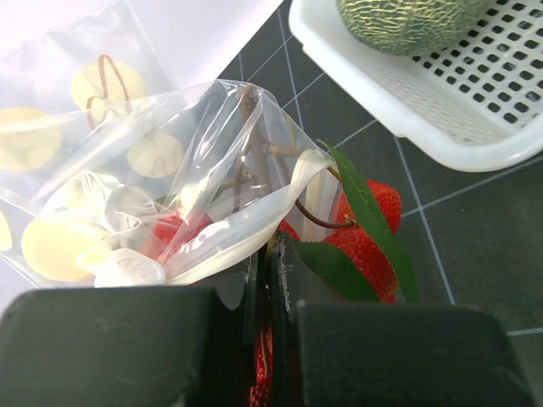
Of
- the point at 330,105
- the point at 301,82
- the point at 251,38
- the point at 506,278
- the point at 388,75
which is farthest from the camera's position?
the point at 251,38

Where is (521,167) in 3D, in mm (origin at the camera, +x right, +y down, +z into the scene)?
(181, -26, 239)

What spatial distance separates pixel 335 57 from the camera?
0.849 ft

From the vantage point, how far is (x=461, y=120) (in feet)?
0.79

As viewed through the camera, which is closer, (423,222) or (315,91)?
(423,222)

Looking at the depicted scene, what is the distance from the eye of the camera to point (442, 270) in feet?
0.87

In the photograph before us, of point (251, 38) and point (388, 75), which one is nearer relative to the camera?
point (388, 75)

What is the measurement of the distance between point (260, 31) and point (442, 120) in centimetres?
43.3

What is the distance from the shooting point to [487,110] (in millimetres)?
258

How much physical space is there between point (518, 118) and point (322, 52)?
155 mm

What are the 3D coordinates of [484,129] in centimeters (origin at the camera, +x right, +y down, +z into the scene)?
(15.9, -5.5, 24.7)

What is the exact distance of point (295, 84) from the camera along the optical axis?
1.492ft

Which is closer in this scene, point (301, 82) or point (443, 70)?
point (443, 70)

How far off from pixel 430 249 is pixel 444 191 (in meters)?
0.05

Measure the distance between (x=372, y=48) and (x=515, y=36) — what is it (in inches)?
4.21

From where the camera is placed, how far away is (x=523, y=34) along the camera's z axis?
0.25m

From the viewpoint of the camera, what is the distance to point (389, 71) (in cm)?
28.6

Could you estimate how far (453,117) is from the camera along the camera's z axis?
23.8 cm

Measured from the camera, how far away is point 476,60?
0.27m

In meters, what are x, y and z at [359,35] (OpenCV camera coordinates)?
(0.070, -0.136, 0.267)

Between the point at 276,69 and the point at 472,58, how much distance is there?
0.29 metres

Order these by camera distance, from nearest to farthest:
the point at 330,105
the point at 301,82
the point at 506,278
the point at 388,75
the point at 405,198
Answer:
the point at 506,278 → the point at 388,75 → the point at 405,198 → the point at 330,105 → the point at 301,82
